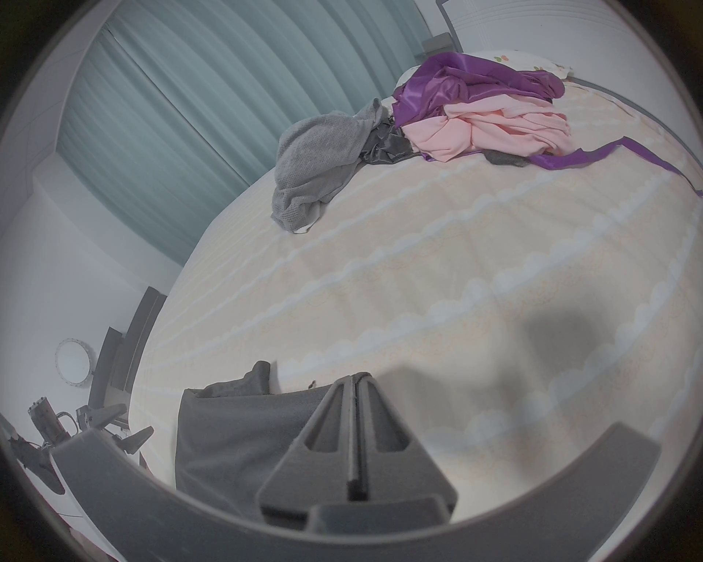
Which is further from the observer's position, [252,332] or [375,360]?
[252,332]

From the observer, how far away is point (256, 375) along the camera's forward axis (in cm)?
15.2

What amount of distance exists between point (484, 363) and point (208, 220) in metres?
2.177

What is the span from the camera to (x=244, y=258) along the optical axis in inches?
14.35

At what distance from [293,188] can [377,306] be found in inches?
8.64

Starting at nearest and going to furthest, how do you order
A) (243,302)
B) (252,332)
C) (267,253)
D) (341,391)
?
(341,391)
(252,332)
(243,302)
(267,253)

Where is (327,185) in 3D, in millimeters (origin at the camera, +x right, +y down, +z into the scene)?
(-39, -161, 297)

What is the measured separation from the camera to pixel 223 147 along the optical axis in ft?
3.535

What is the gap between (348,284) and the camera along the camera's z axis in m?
0.179

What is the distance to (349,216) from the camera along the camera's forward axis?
0.243 meters

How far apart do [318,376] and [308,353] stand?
2.4 centimetres

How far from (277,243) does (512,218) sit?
321mm

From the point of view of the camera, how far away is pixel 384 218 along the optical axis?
206mm

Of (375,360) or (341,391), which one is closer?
(341,391)

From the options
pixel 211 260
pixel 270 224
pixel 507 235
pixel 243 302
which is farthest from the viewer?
pixel 211 260

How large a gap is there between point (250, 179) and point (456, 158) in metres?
1.617

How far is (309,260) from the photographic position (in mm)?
233

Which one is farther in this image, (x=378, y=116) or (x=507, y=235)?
(x=378, y=116)

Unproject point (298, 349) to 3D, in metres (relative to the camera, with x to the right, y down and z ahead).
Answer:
(-0.048, 0.064, 0.167)

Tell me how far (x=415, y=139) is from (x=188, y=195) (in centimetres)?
199.5

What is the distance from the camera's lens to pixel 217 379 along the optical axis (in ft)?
0.676

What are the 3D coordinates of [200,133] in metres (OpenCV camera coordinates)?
(-1.119, -1.101, 0.943)

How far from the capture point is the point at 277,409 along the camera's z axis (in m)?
0.120
